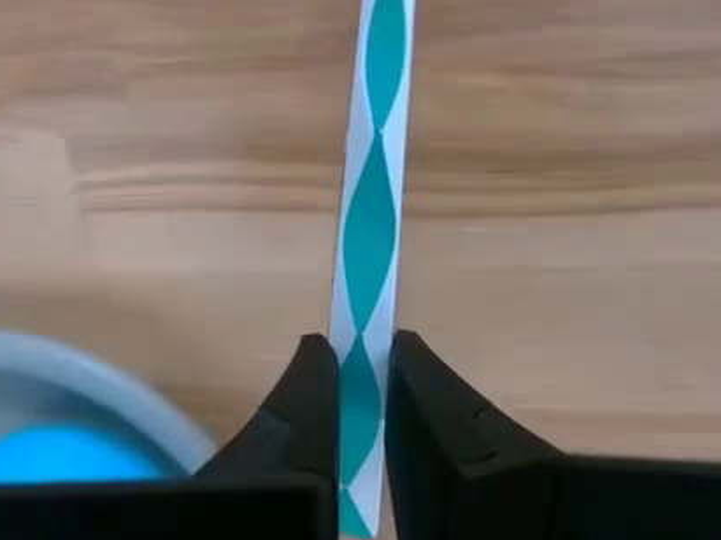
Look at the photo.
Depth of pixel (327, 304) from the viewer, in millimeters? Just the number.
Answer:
149
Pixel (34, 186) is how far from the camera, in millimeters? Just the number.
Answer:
150
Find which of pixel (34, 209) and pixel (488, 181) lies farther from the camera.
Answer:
pixel (34, 209)
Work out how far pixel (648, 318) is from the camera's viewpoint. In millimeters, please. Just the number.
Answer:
138
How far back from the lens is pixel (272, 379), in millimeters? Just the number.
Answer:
160
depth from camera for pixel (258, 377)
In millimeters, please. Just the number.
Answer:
161
